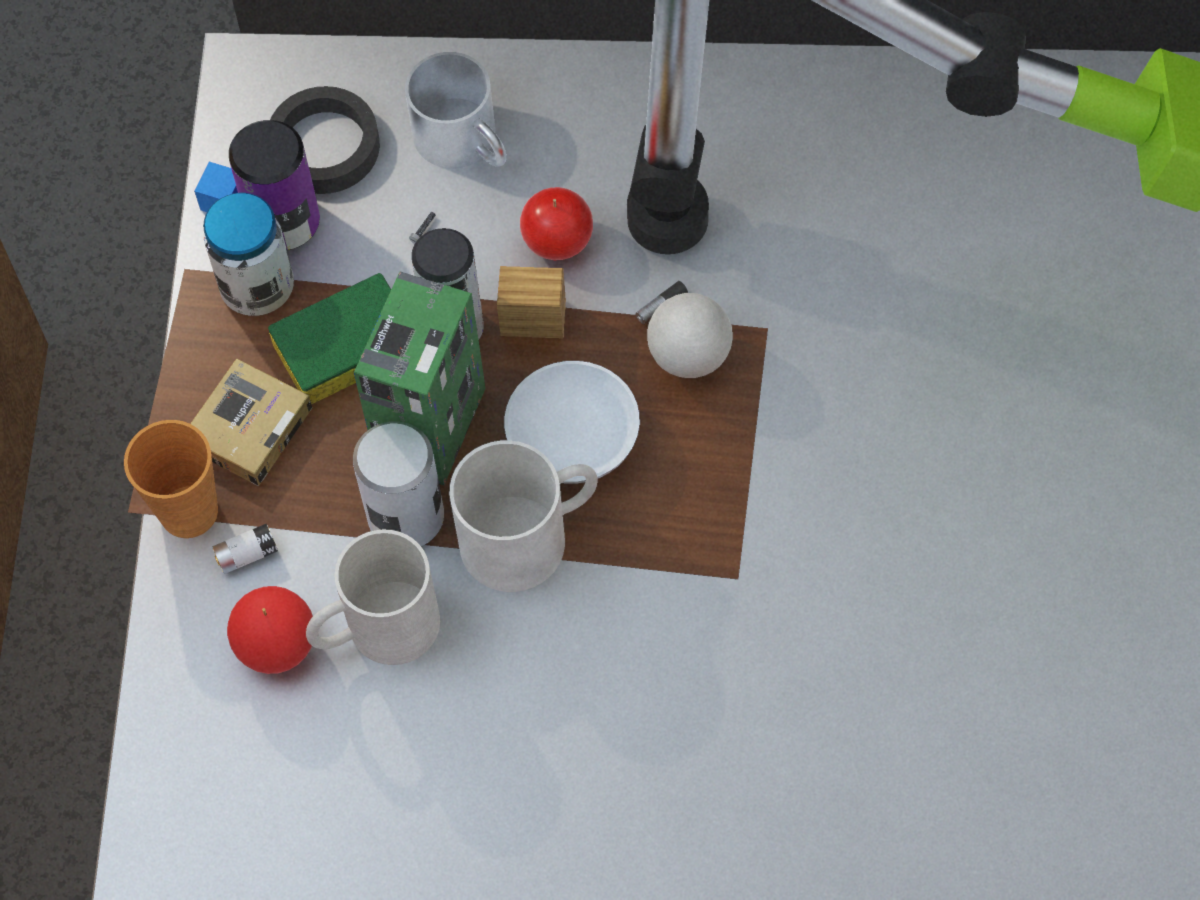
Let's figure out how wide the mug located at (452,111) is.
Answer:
0.08 meters
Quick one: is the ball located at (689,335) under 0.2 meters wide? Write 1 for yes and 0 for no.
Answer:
1
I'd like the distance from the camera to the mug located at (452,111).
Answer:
2.44 meters
